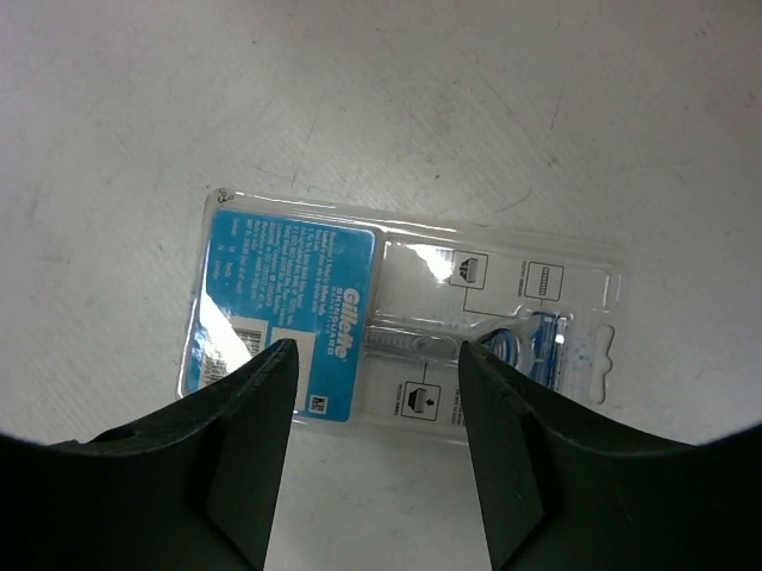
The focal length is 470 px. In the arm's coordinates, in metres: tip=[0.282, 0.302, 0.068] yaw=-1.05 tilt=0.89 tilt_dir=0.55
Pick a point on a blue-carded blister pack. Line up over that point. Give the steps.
Blue-carded blister pack: at (379, 294)
Spot straight below the gripper: (375, 328)
Offset right in the image ≈ 0.001 m
Offset up in the image ≈ 0.016 m
Image right, in the arm's axes = (cos(yaw), sin(yaw)) = (cos(-1.05), sin(-1.05)) = (0.498, -0.867)
Image up, in the arm's axes = (-sin(yaw), cos(yaw)) = (0.867, 0.498)
Move = offset right × image right + offset up × image up = 0.001 × (0.498, -0.867) + 0.016 × (0.867, 0.498) = (0.014, 0.007) m
Target = tip + move = (0.282, 0.302) + (0.014, 0.007) = (0.296, 0.309) m
Length of the move = √(0.014² + 0.007²) = 0.016 m
Lined up before moving (within 0.02 m)? 0.016 < 0.02, so yes
